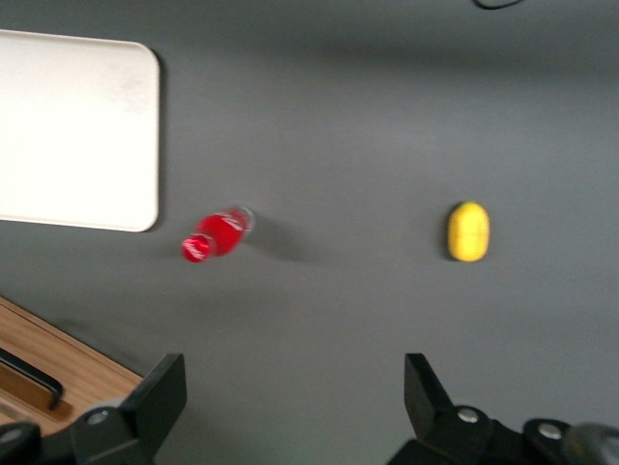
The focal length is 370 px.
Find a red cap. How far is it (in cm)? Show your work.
Position in the image: (196, 247)
Opposite edges: (182, 248), (212, 248)
Span in the image = 212 - 182 = 30 px
Actual span ≈ 3.0 cm
Distance from the camera = focal length · actual span / span in the image = 370 · 3.0 / 30 = 37.0 cm
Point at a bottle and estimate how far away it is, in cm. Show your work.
Position in the image: (224, 228)
Opposite edges: (210, 215), (226, 253)
Span in the image = √((226 - 210)² + (253 - 215)²) = 41 px
Actual span ≈ 5.2 cm
Distance from the camera = focal length · actual span / span in the image = 370 · 5.2 / 41 = 46.9 cm
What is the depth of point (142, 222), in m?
0.565
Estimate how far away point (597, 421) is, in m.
0.625
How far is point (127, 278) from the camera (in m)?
0.583
